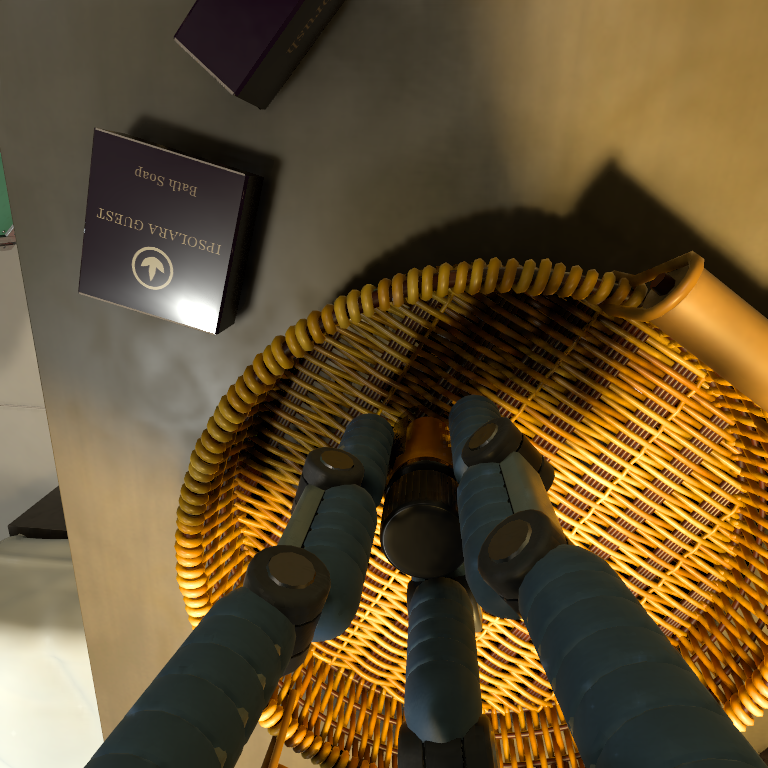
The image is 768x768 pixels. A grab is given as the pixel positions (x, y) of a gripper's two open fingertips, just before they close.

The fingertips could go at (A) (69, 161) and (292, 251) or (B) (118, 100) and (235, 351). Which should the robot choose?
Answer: A

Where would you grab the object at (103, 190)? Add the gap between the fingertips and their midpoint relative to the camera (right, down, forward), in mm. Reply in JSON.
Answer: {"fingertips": [[65, 255], [294, 216]], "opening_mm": 80, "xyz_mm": [-68, -49, 181]}

